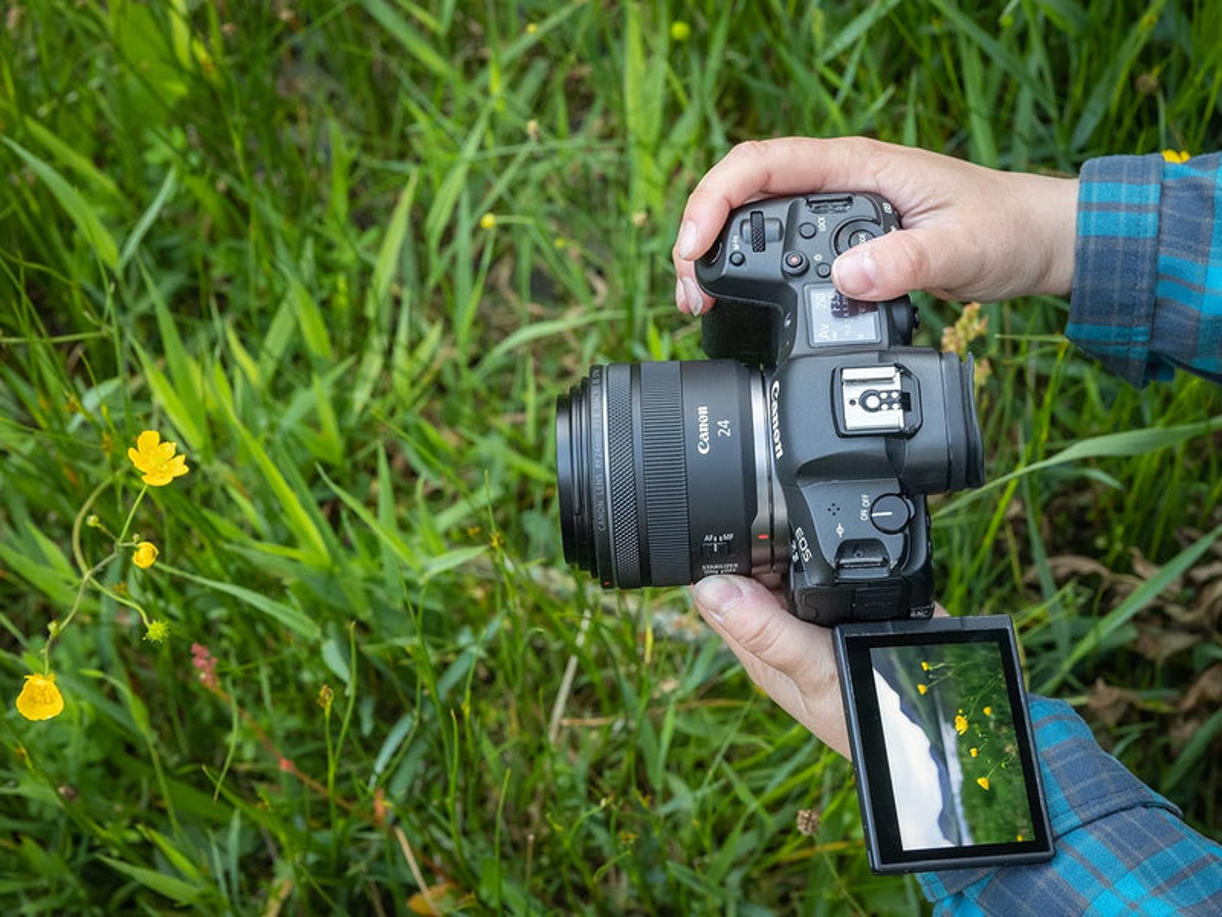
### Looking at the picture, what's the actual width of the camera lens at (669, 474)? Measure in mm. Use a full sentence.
In reality, the camera lens at (669, 474) is 86 mm wide.

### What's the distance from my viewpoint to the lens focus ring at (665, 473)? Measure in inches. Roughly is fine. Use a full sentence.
Measured from the camera, the lens focus ring at (665, 473) is 23 in away.

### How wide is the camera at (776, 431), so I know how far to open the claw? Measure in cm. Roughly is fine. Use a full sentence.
The width across the camera at (776, 431) works out to 14 cm.

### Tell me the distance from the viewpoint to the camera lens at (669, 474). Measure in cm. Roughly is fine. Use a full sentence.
The camera lens at (669, 474) lies at roughly 59 cm from the camera.

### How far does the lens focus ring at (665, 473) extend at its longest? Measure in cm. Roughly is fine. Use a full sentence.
Measured along its longest side, the lens focus ring at (665, 473) is about 7 cm.

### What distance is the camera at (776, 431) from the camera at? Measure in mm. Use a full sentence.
The distance from the camera to the camera at (776, 431) is 574 mm.

